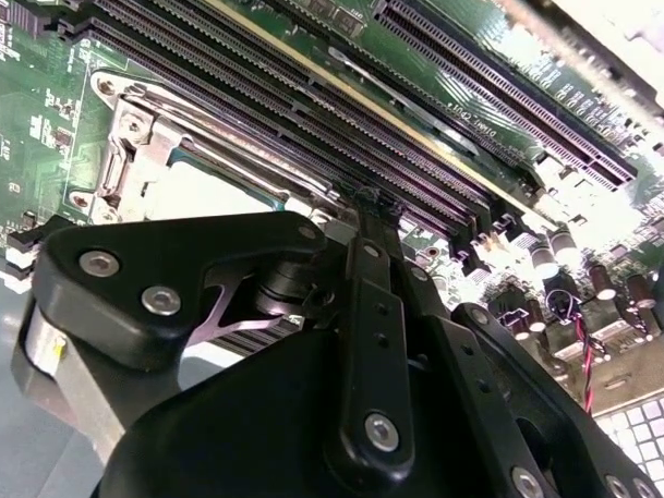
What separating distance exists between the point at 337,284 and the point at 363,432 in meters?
0.049

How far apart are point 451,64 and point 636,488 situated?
3.88 inches

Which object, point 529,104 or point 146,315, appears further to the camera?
point 529,104

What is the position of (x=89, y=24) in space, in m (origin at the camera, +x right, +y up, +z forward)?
(-0.066, 0.061, 0.117)

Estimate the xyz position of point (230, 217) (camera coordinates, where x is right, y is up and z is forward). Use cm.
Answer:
(-2.4, 0.8, 10.4)

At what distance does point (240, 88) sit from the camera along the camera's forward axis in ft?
0.419

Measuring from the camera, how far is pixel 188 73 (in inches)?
4.96

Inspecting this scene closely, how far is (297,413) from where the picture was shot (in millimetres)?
68

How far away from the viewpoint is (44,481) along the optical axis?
0.546 feet

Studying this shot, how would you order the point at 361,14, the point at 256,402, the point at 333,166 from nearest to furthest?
the point at 256,402, the point at 361,14, the point at 333,166

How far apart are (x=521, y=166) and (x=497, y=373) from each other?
68 millimetres

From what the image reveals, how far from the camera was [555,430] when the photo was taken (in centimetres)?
9.0

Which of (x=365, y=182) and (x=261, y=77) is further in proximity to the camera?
(x=365, y=182)

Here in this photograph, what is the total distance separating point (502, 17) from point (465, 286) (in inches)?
4.01

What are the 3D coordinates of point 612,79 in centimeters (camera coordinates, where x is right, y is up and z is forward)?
(3.3, 2.0, 5.1)

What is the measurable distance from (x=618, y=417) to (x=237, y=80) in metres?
0.179

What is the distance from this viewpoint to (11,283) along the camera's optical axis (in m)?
0.186

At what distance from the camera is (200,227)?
0.309 ft

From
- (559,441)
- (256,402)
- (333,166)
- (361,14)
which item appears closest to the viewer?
(256,402)

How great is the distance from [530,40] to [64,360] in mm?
128

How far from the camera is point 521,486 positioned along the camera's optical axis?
0.063 metres

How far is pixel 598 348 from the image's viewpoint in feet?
0.558
